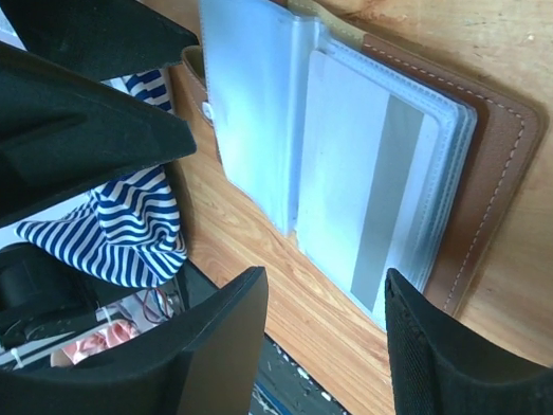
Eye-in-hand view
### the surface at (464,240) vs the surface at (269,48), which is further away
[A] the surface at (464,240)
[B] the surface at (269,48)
B

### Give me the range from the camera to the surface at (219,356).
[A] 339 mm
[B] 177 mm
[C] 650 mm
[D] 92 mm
D

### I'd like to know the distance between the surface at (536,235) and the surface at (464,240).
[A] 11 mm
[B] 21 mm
B

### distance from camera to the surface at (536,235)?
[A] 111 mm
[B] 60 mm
A

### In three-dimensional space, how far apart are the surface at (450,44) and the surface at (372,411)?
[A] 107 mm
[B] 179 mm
B

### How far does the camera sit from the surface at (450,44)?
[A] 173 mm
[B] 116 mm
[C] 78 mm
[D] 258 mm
B

